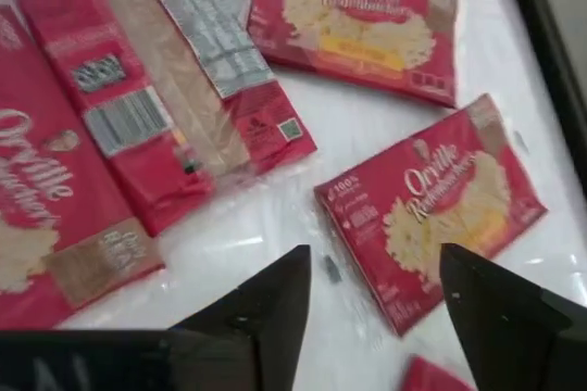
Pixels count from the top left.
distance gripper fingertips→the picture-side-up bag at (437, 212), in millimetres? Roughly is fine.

approx 128 mm

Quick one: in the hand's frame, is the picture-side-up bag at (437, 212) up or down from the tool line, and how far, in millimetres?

33 mm down

